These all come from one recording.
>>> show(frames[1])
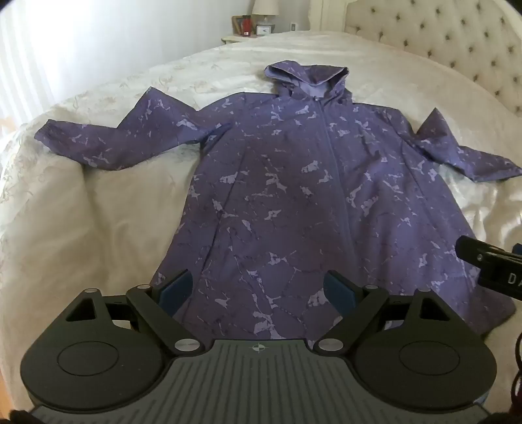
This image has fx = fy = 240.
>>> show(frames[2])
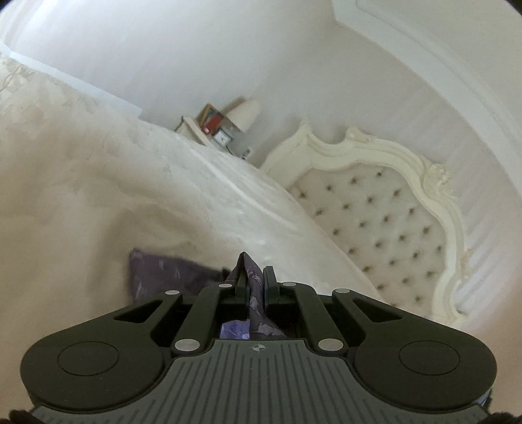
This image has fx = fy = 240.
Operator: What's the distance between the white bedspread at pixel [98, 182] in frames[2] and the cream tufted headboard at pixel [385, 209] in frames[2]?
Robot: Approximately 139.5cm.
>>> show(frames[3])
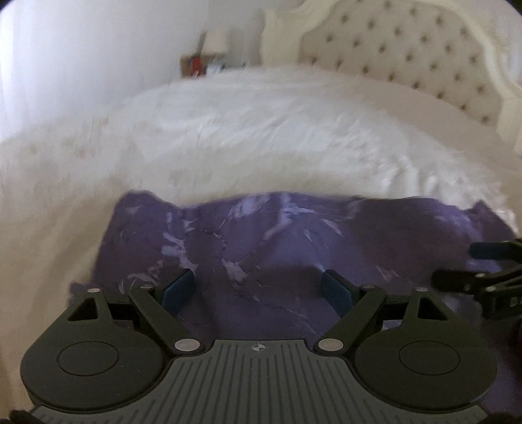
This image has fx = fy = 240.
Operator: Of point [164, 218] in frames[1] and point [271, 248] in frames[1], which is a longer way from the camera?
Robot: Point [164, 218] in frames[1].
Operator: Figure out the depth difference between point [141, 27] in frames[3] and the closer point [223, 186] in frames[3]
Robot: Approximately 71.0cm.
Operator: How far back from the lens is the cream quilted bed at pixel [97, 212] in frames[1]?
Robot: Approximately 29.7cm.
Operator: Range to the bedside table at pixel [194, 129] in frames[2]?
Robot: Approximately 140.9cm.
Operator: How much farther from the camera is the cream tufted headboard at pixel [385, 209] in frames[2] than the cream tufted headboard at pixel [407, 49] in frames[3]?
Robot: 44.5cm.
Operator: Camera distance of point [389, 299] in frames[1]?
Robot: Approximately 8.5cm.
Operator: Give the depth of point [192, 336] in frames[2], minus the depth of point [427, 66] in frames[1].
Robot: -70.8cm.
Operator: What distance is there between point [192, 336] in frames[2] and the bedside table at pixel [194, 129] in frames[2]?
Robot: Approximately 151.1cm.
